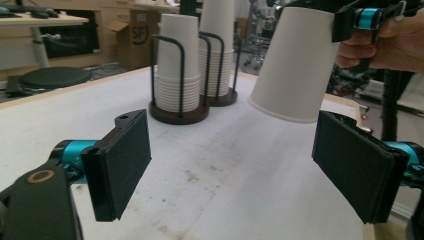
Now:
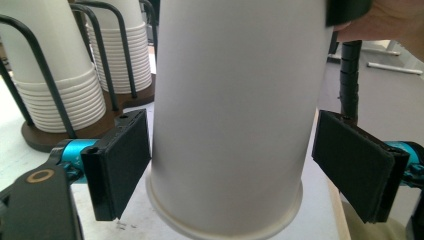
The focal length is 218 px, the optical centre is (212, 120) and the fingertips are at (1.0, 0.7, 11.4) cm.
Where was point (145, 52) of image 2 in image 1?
[229, 69]
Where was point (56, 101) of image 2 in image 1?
[180, 91]
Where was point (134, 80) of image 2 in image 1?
[219, 88]
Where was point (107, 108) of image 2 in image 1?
[200, 103]
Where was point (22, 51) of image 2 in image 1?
[171, 58]
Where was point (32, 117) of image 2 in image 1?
[157, 100]
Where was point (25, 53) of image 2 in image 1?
[173, 59]
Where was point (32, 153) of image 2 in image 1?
[155, 122]
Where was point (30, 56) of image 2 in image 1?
[177, 61]
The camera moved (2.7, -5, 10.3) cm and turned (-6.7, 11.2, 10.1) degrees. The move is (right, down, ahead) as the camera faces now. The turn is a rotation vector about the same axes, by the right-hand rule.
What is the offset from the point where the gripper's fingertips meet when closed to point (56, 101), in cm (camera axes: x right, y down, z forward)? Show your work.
Match in image 1: (180, 91)
Lens distortion: small
Corrected for the turn = (180, 91) rotated by (6.7, -11.2, -10.1) degrees = (126, 73)
Shift in x = 126 − 56 = 70 px
Pixels from centre = 126 − 212 = -86 px
Depth = (focal length × move right − pixels from centre × move ahead) / shift = (218 × 2.7 − (-86) × 10.3) / 70 = (588.6 − (-885.8)) / 70 = 1474.4 / 70 = 21.1 cm
Right of the camera ≈ -15.3 cm
Down from the camera ≈ -1.8 cm
Offset = (right, down, depth) − fingertips = (-15.3, -1.8, 21.1) − (1.0, 0.7, 11.4) = (-16.3, -2.5, 9.7) cm
Would closing now pinch that exact spot? no
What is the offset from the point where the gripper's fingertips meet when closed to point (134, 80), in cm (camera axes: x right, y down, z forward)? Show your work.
Match in image 1: (219, 88)
Lens distortion: small
Corrected for the turn = (219, 88) rotated by (6.7, -11.2, -10.1) degrees = (168, 64)
Shift in x = 168 − 134 = 34 px
Pixels from centre = 168 − 212 = -44 px
Depth = (focal length × move right − pixels from centre × move ahead) / shift = (218 × 2.7 − (-44) × 10.3) / 34 = (588.6 − (-453.2)) / 34 = 1041.8 / 34 = 30.6 cm
Right of the camera = (x − centre x) × depth / focal length = (134 − 212) × 30.6 / 218 = -10.9 cm
Down from the camera = (y − centre y) × depth / focal length = (80 − 120) × 30.6 / 218 = -5.6 cm
Offset = (right, down, depth) − fingertips = (-10.9, -5.6, 30.6) − (1.0, 0.7, 11.4) = (-11.9, -6.3, 19.2) cm
Would closing now pinch that exact spot? no
